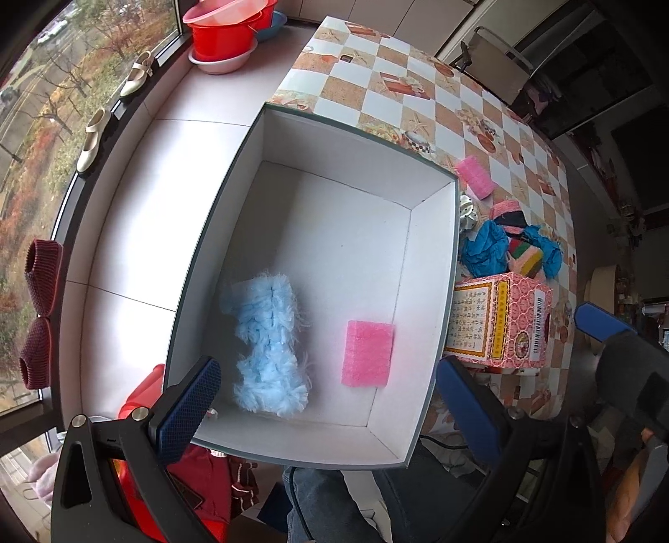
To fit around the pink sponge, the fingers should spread 5.1cm.
